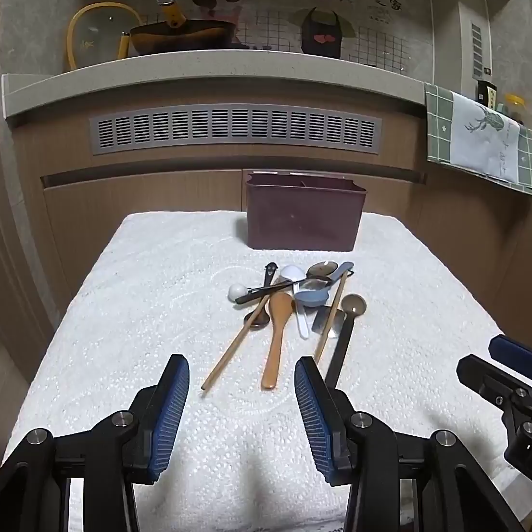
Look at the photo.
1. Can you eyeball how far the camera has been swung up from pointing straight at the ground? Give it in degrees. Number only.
59
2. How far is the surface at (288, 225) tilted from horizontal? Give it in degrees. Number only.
89
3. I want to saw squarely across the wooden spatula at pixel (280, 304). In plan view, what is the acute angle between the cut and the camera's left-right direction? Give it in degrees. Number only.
1
